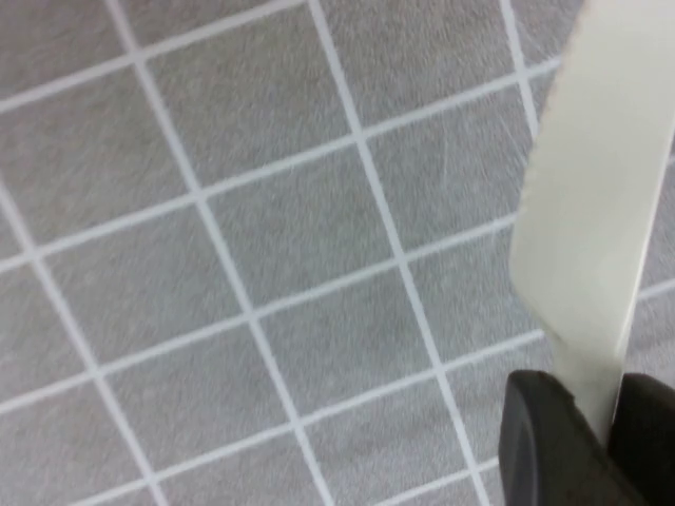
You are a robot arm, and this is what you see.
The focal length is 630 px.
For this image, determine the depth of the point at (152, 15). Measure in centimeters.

Roughly 18.0 centimeters from the viewpoint.

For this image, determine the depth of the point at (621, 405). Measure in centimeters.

Roughly 10.8 centimeters from the viewpoint.

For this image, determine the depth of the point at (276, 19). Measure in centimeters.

Roughly 18.3 centimeters from the viewpoint.

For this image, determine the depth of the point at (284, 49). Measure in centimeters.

Roughly 18.5 centimeters from the viewpoint.

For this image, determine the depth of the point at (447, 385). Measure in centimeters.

Roughly 21.4 centimeters from the viewpoint.

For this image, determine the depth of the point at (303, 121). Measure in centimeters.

Roughly 19.1 centimeters from the viewpoint.

